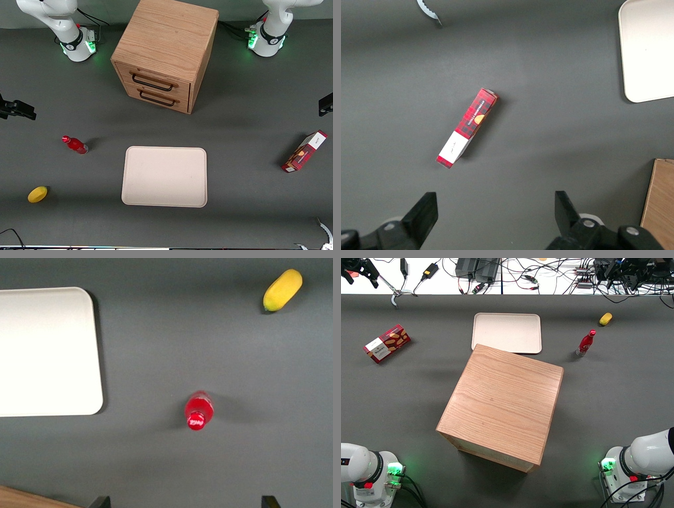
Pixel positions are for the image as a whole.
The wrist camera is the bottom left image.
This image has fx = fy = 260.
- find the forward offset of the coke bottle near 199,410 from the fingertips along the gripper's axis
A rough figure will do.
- 25 cm
